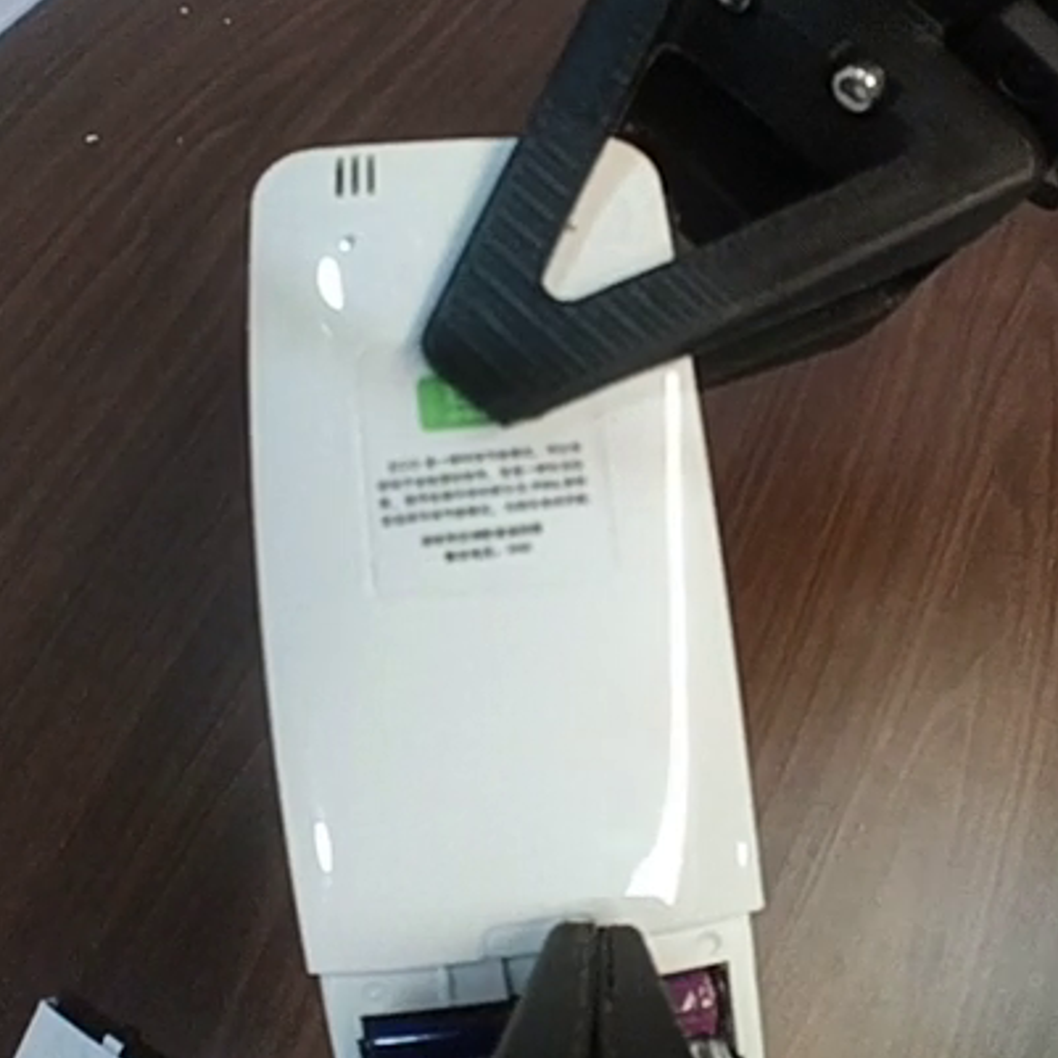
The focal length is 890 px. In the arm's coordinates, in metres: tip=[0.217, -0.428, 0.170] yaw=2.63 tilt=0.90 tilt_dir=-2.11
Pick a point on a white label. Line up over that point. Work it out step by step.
White label: at (484, 502)
Spot straight below the gripper: (572, 941)
Offset right in the picture ~ -0.014 m
Offset up in the picture ~ 0.049 m
Picture right, in the arm's axes = (cos(yaw), sin(yaw)) = (cos(2.63), sin(2.63)) = (-0.872, 0.490)
Picture up, in the arm's axes = (-sin(yaw), cos(yaw)) = (-0.490, -0.872)
Move = offset right * picture right + offset up * picture up = -0.014 * (-0.872, 0.490) + 0.049 * (-0.490, -0.872) = (-0.012, -0.050) m
Goal = tip + move = (0.217, -0.428) + (-0.012, -0.050) = (0.205, -0.478) m
Distance to move = sqrt((-0.012)**2 + (-0.050)**2) = 0.051 m
Lined up already (within 0.02 m)? 0.051 >= 0.02, so no
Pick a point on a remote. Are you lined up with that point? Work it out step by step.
Remote: at (484, 713)
Spot straight below the gripper: (572, 941)
Offset right in the picture ~ -0.013 m
Offset up in the picture ~ 0.027 m
Picture right, in the arm's axes = (cos(yaw), sin(yaw)) = (cos(2.63), sin(2.63)) = (-0.872, 0.490)
Picture up, in the arm's axes = (-sin(yaw), cos(yaw)) = (-0.490, -0.872)
Move = offset right * picture right + offset up * picture up = -0.013 * (-0.872, 0.490) + 0.027 * (-0.490, -0.872) = (-0.002, -0.030) m
Goal = tip + move = (0.217, -0.428) + (-0.002, -0.030) = (0.215, -0.458) m
Distance to move = sqrt((-0.002)**2 + (-0.030)**2) = 0.030 m
Lined up (within 0.02 m)? 0.030 >= 0.02, so no
